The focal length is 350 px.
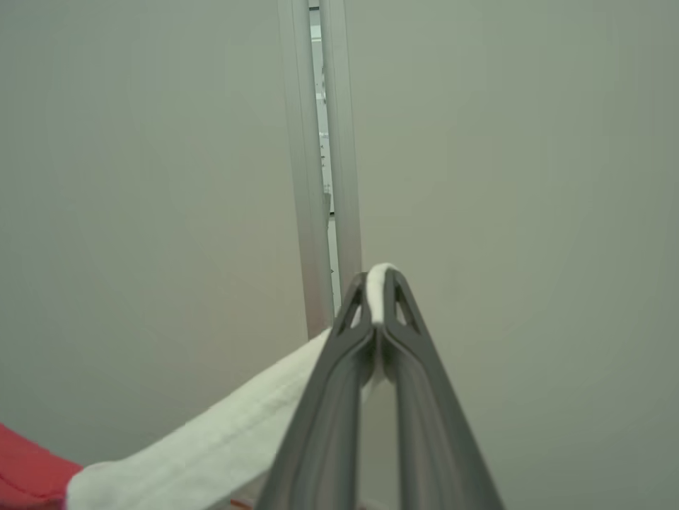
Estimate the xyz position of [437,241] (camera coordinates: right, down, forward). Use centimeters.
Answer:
(13.2, -1.8, 46.2)

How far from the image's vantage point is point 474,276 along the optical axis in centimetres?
45.9

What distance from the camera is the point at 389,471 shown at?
19.57 inches

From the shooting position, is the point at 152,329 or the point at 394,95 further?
the point at 152,329

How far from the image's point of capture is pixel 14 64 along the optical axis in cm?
49.8

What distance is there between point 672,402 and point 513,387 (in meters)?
0.227

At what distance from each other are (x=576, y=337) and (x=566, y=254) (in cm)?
11.5

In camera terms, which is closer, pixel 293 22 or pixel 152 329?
pixel 293 22

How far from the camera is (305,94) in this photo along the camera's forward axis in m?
0.462

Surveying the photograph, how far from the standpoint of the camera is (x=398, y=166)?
1.509 feet

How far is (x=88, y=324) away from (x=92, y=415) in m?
0.138

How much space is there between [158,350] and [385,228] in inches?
14.32

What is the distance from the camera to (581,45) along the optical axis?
41.9 centimetres

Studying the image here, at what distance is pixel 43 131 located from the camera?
1.644 ft

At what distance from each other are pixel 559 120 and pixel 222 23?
0.463m

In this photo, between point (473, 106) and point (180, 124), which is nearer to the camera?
point (473, 106)

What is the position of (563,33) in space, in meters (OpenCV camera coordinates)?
(0.291, -0.289, 0.421)

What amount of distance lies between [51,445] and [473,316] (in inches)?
25.91

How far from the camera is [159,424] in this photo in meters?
0.518

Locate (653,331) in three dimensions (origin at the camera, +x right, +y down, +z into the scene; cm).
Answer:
(42.7, 10.4, 43.4)

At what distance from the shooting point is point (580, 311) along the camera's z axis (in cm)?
44.5
